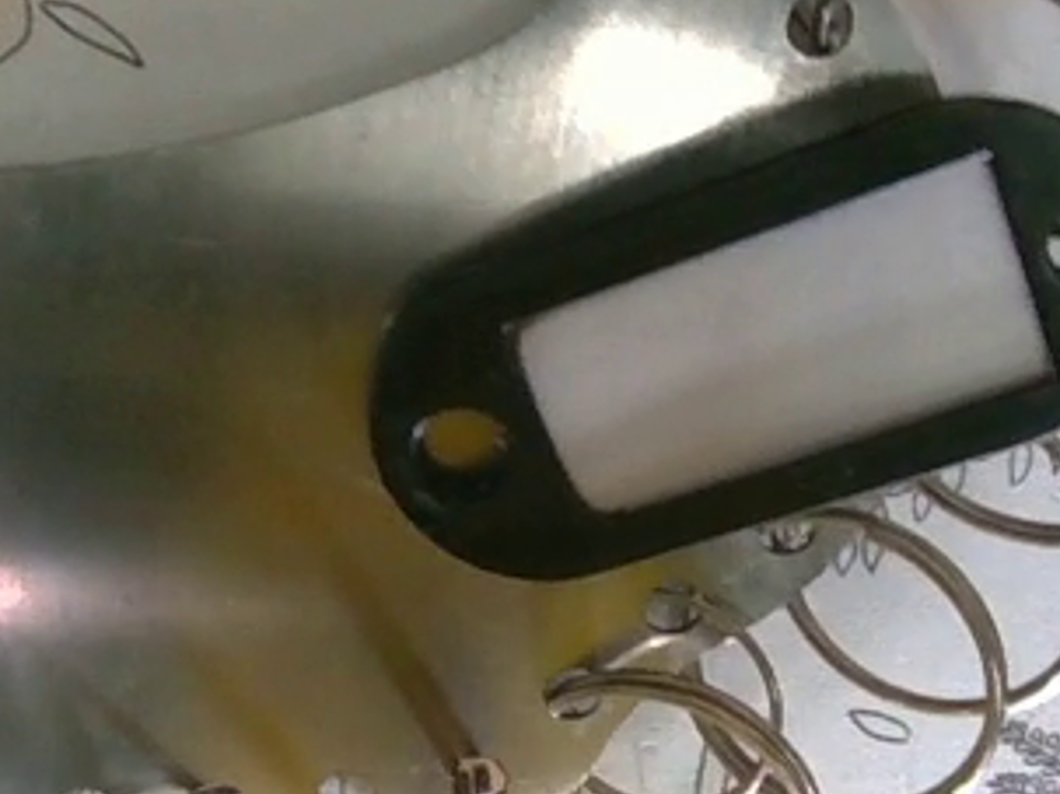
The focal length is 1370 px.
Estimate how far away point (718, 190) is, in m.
0.081
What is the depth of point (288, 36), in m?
0.088
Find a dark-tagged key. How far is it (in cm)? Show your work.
Position in the image: (760, 330)
Edges: (700, 143), (817, 502)
Size in pixels = sqrt((817 - 700)^2 + (502 - 143)^2) = 378 px
Real size: about 2.4 cm
Depth = focal length * real size / size in pixels = 1370 * 2.4 / 378 = 8.7 cm
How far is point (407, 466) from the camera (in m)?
0.089
